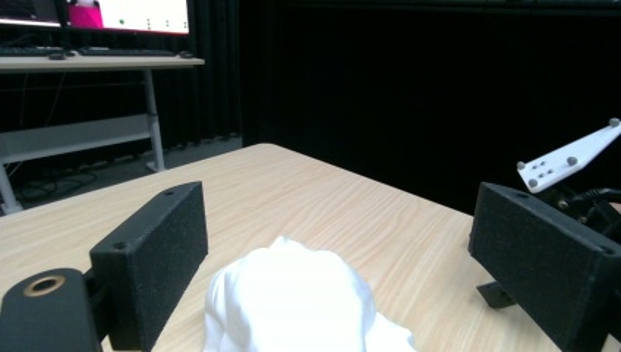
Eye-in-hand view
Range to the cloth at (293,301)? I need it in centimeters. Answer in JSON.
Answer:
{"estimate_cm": 19.6}
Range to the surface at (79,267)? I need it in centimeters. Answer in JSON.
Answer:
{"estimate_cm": 29.9}
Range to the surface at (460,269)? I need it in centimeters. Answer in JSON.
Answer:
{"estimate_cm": 33.9}
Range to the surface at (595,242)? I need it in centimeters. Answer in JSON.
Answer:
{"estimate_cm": 6.3}
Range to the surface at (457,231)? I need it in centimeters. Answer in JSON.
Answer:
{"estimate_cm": 40.9}
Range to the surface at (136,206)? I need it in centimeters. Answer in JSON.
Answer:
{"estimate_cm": 40.8}
